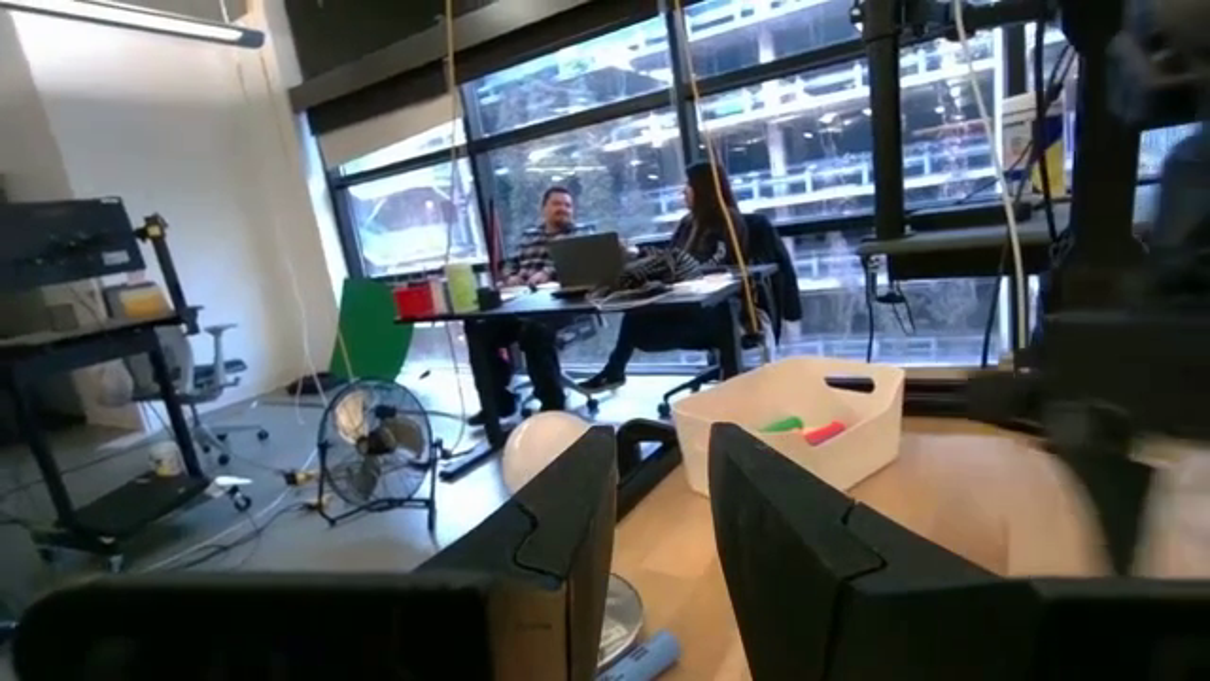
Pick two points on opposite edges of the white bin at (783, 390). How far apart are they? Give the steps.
Actual size ≈ 20.2 cm
Opposite edges: (678, 429), (901, 420)
Apparent size = √((901 - 678)² + (429 - 420)²) = 223 px
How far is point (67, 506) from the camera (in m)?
2.530
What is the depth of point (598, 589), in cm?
8.0
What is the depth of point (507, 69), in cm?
386.6
